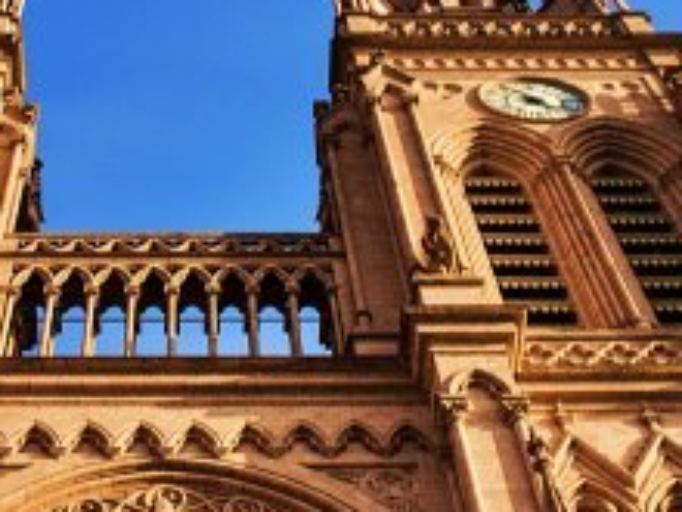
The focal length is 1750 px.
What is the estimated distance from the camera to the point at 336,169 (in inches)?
1066

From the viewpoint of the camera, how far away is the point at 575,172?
27.7 meters

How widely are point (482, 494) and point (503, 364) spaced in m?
2.58

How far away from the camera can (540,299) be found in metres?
24.7

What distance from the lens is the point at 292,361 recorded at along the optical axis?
2111 centimetres

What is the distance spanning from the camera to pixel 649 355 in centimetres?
2208

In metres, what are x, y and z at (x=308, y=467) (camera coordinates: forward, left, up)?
(19.55, 0.37, -2.34)

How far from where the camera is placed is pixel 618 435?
20454 millimetres

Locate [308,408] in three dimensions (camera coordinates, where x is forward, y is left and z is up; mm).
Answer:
(20576, 387, -1778)

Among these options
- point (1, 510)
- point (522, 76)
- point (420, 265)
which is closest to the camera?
point (1, 510)

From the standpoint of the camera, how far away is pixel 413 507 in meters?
18.9

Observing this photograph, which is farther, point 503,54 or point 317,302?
point 503,54

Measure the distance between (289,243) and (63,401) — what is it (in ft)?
19.0

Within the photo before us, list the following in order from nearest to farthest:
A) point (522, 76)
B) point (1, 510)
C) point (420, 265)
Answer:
point (1, 510), point (420, 265), point (522, 76)

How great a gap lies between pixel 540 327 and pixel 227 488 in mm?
5923

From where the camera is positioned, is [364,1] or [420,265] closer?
[420,265]

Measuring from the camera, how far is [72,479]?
1912cm

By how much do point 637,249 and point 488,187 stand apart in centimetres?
280

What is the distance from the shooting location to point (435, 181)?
82.9 ft

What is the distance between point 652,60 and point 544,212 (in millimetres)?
5297

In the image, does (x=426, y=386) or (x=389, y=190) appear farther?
(x=389, y=190)

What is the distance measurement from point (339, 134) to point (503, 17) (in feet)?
19.7

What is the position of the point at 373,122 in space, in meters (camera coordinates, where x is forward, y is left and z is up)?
(27.56, -0.50, 2.09)
